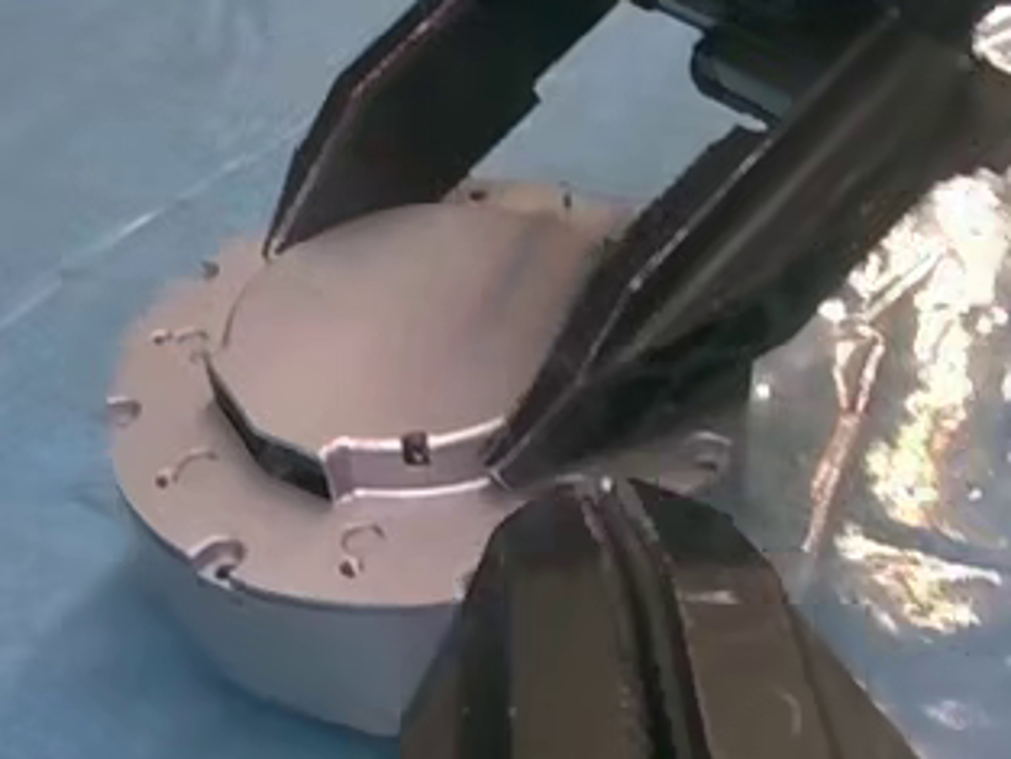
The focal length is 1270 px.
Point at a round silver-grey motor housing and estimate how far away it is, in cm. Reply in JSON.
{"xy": [311, 398], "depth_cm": 16.9}
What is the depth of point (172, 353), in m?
0.189
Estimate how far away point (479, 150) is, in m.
0.202
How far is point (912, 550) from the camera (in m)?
0.188
